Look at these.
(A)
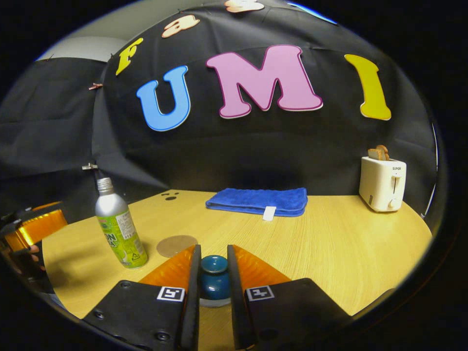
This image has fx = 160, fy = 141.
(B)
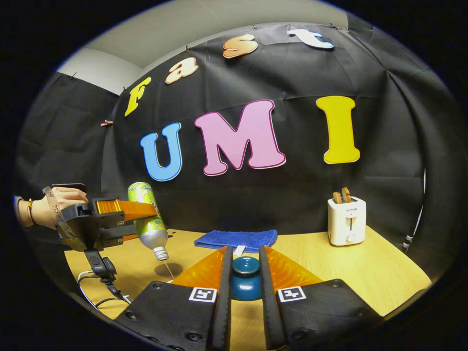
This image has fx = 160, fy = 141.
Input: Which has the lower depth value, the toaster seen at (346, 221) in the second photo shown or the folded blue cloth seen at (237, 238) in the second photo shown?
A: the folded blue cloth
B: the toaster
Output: B
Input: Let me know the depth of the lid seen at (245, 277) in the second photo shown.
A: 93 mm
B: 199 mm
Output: A
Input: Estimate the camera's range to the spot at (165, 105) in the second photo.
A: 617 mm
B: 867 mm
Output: B
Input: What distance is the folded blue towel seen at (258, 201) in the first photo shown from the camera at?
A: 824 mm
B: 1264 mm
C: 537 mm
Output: C
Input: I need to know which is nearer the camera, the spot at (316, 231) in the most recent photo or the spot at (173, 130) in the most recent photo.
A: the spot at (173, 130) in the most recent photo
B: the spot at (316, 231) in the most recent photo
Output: B
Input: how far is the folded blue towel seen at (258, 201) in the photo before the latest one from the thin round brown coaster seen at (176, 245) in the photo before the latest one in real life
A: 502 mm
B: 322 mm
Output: B
